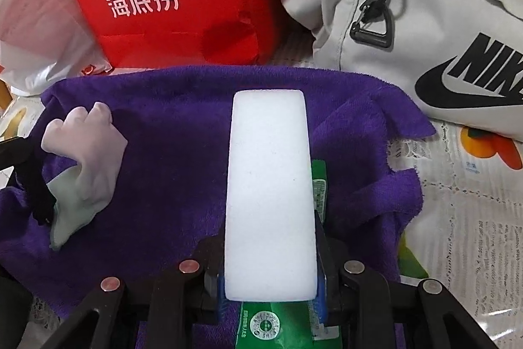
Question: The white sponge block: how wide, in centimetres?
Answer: It measures about 3.0 cm.

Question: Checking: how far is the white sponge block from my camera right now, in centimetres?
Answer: Roughly 8.0 cm.

